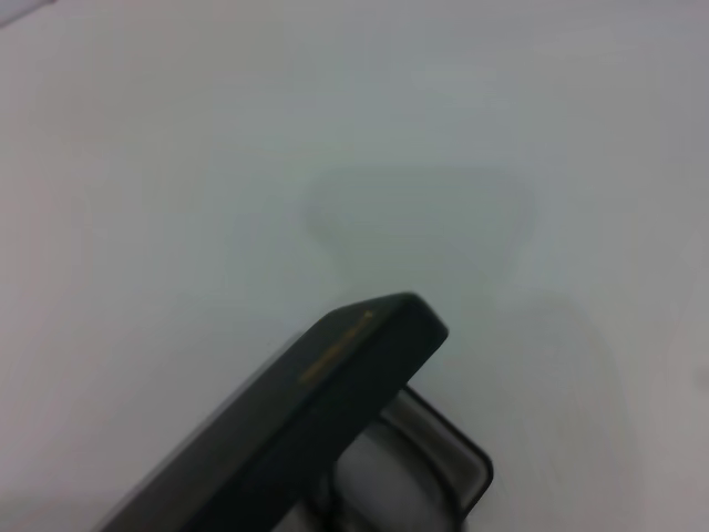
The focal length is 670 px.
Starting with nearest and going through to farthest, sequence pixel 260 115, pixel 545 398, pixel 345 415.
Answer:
pixel 345 415 < pixel 545 398 < pixel 260 115

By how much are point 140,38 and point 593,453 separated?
0.268 meters

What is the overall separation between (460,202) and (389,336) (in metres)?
0.130

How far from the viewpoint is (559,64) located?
341 millimetres

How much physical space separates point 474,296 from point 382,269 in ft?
0.128

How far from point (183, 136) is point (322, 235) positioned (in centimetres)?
7.8

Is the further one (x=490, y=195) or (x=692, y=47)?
(x=692, y=47)

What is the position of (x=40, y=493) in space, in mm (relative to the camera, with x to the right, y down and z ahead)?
(-102, 75, 226)

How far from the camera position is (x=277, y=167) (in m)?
0.295

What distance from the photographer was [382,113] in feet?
1.034

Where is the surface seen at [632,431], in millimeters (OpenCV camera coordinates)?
(107, 61, 255)

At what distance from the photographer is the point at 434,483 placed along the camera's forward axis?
22.7 centimetres

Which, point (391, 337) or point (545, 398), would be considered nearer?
point (391, 337)

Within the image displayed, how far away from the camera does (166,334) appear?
25.5 cm

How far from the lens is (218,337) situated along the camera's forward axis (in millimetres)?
256

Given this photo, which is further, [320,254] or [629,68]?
[629,68]

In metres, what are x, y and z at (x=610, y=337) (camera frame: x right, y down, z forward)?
(0.106, 0.028, 0.273)

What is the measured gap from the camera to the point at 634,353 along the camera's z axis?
0.270 meters

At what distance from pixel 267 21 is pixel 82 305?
0.168m

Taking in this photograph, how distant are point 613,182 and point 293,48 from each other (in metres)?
0.163

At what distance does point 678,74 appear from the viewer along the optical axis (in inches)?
13.61

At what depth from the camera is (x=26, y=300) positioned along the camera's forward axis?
0.256m

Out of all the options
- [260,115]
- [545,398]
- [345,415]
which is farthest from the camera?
[260,115]
